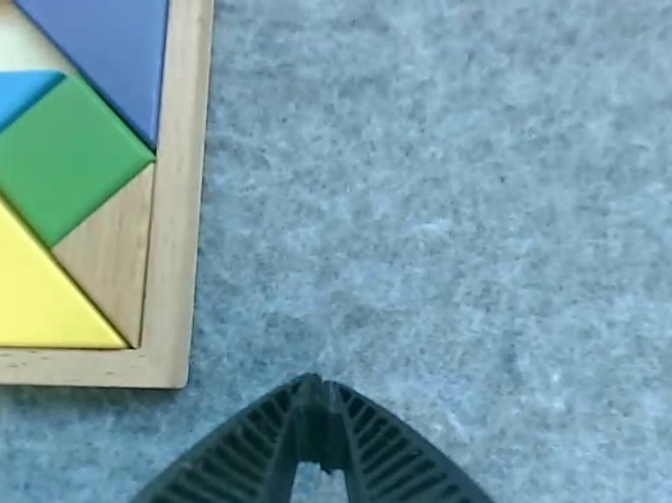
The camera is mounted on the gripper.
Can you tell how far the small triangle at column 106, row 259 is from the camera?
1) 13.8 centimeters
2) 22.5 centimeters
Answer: 1) 13.8 centimeters
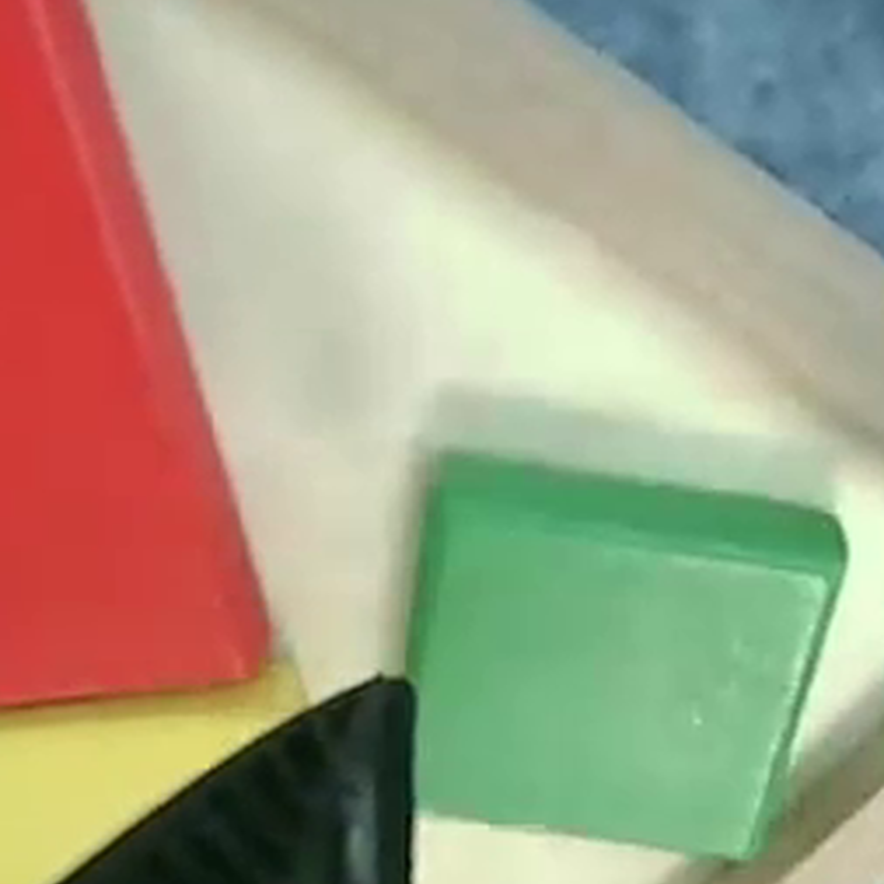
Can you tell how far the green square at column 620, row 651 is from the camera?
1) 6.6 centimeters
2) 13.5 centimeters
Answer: 2) 13.5 centimeters
